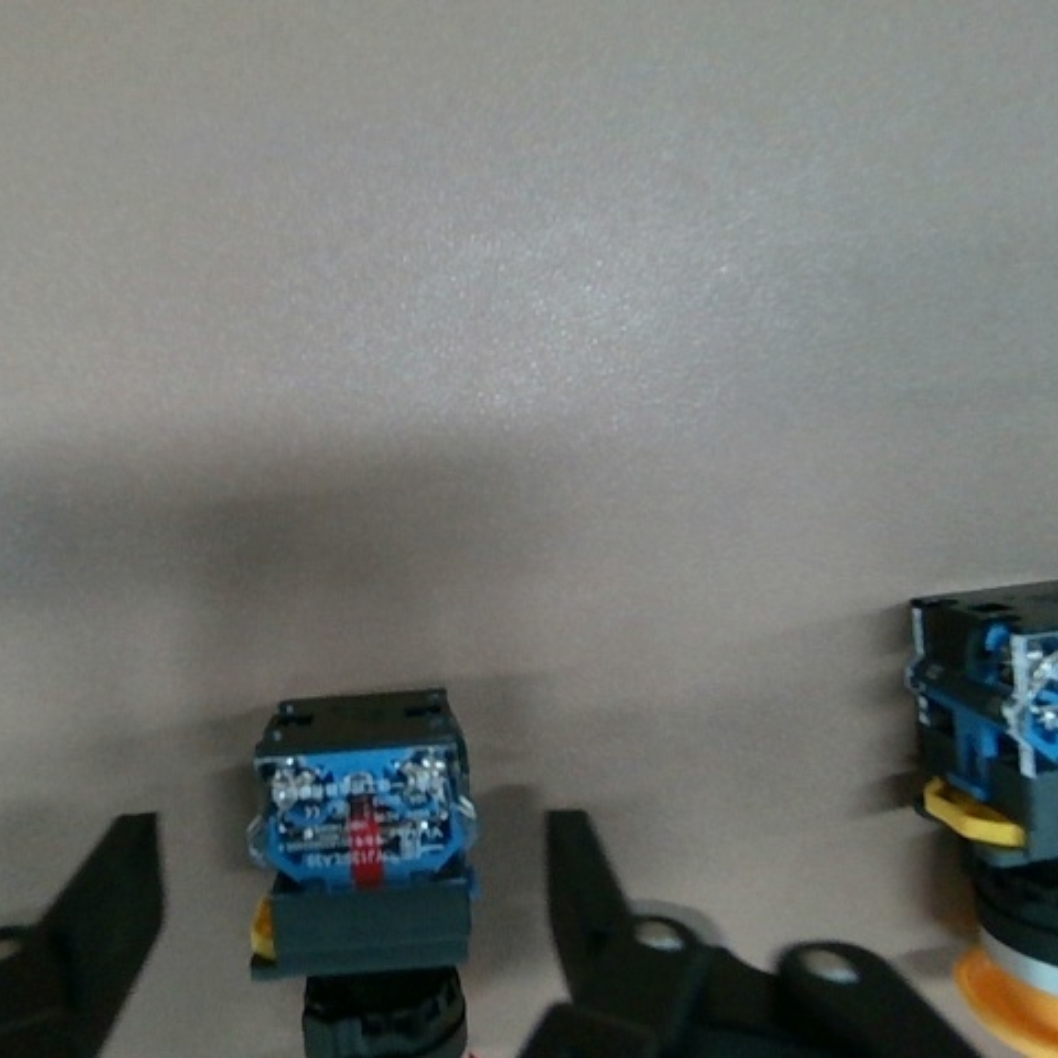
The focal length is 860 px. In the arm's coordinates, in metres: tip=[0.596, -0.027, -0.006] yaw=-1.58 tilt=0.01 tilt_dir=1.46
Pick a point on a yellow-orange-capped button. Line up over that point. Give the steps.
Yellow-orange-capped button: pixel (1021, 774)
Where the gripper would land: (351, 842)
Offset right in the picture: about 0.111 m
Offset up in the picture: about 0.021 m
Picture right, in the arm's axes = (cos(yaw), sin(yaw)) = (cos(-1.58), sin(-1.58)) = (-0.009, -1.000)
Picture up, in the arm's axes = (-sin(yaw), cos(yaw)) = (1.000, -0.009)
Move = offset right * picture right + offset up * picture up = 0.111 * (-0.009, -1.000) + 0.021 * (1.000, -0.009) = (0.020, -0.111) m
Goal = tip + move = (0.596, -0.027) + (0.020, -0.111) = (0.616, -0.138) m
Distance to move = sqrt(0.020^2 + (-0.111)^2) = 0.113 m
Lined up to begin with (within 0.02 m)? 0.113 >= 0.02, so no
